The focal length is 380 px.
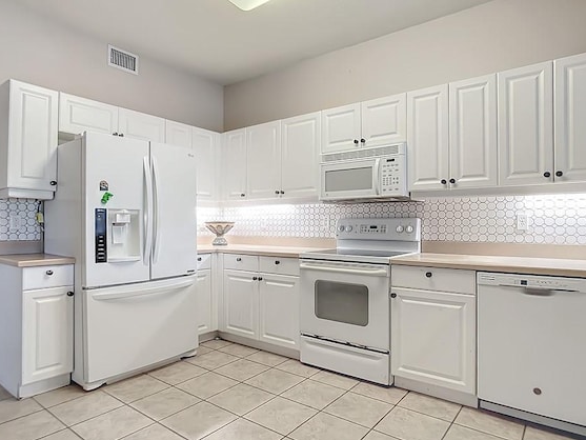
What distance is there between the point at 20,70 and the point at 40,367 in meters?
2.24

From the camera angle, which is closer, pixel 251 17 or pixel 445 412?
pixel 445 412

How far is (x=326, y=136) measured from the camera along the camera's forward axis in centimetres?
333

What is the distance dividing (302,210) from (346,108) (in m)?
1.12

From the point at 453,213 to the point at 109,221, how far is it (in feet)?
8.47

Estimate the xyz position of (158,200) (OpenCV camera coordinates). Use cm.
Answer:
(-105, -15, 297)

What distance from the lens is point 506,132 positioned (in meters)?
2.46

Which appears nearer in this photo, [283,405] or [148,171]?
[283,405]

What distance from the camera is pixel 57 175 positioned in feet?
9.49

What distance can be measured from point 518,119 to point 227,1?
7.33ft

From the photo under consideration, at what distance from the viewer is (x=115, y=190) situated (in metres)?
2.75

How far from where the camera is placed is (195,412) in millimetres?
2304

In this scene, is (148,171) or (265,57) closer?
(148,171)

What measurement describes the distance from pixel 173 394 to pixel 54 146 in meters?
2.02

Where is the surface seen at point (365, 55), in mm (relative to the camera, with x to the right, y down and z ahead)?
(670, -1515, 3453)

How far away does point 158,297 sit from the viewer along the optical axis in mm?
3003

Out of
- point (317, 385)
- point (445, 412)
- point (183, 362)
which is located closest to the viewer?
point (445, 412)

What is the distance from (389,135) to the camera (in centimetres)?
297

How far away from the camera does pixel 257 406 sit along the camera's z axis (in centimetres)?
236

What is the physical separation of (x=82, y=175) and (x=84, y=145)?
202mm

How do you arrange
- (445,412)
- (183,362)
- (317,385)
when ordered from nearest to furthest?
(445,412) → (317,385) → (183,362)

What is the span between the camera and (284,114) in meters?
4.04

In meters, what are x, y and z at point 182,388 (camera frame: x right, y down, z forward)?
(-0.76, 1.17, 2.64)
